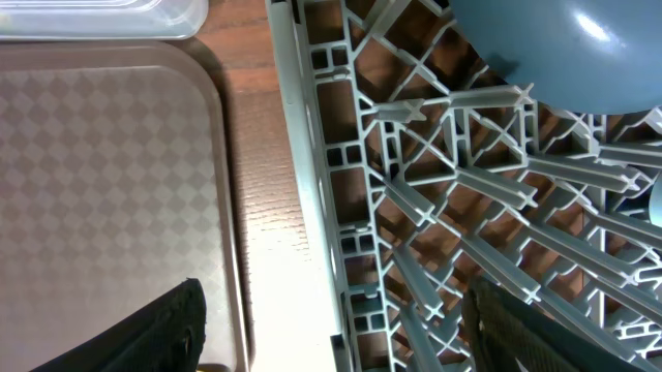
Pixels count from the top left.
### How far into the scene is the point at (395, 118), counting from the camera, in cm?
About 21.2 centimeters.

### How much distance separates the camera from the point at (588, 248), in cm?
About 20.7 centimeters.

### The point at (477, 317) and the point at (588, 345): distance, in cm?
About 3.0 centimeters.

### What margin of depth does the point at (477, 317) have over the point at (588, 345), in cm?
About 2.8 centimeters.

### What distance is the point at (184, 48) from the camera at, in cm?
About 23.3 centimeters.

